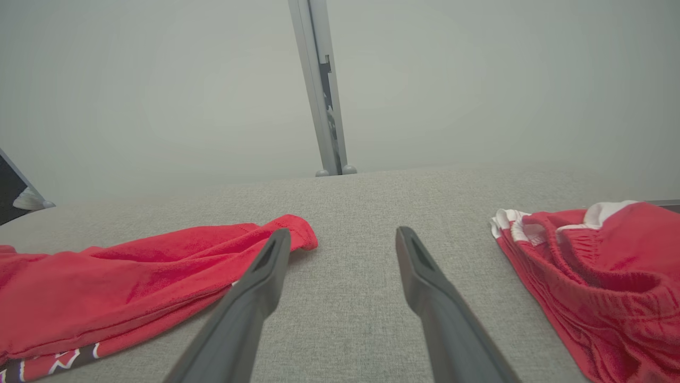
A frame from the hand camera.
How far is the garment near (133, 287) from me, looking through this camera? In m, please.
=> Approximately 0.210 m
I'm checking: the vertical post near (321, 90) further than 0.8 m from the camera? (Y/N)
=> N
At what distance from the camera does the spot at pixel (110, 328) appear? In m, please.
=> Approximately 0.195 m
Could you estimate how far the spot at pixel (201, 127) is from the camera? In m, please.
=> Approximately 0.675 m
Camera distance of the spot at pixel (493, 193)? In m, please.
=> Approximately 0.311 m
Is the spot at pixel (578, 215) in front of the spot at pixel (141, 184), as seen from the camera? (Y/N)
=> Y
